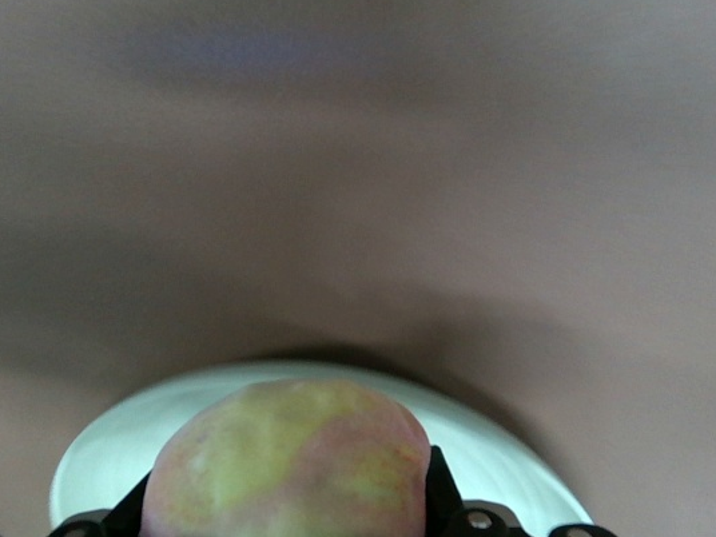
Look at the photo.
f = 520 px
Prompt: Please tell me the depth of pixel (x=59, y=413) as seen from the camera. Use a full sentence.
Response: From where the picture was taken, pixel (x=59, y=413) is about 21.5 cm away.

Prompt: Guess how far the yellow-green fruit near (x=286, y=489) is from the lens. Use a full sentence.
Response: The yellow-green fruit near (x=286, y=489) appears at a camera distance of 10.1 cm.

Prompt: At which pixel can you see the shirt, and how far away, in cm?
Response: I'd need a view that shows the shirt, and this one doesn't.

